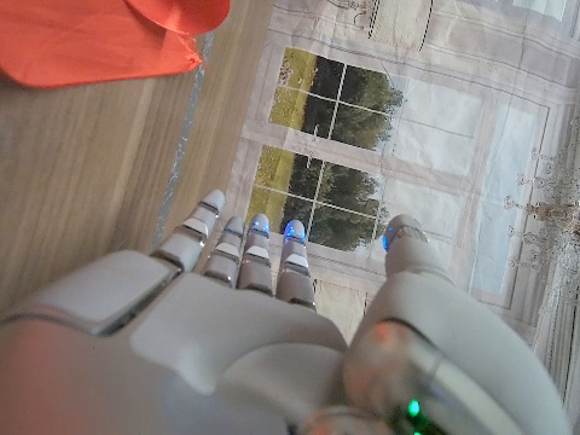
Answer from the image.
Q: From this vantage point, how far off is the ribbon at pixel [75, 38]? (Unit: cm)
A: 12.3 cm.
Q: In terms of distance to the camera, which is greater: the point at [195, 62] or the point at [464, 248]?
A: The point at [464, 248].
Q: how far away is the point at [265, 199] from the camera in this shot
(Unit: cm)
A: 53.1 cm.
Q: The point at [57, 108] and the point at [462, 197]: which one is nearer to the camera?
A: The point at [57, 108].
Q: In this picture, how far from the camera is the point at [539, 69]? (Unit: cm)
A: 57.6 cm.
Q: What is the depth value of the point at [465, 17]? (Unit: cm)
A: 57.1 cm.
